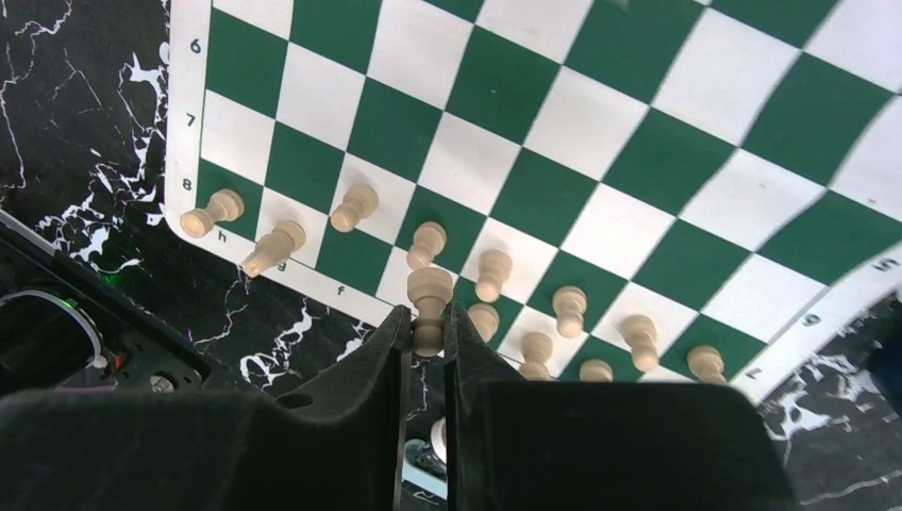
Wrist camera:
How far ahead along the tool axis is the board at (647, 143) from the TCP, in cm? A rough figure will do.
Roughly 7 cm
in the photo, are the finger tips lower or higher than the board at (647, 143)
Lower
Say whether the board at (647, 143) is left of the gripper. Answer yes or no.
No
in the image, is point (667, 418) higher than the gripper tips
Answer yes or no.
No
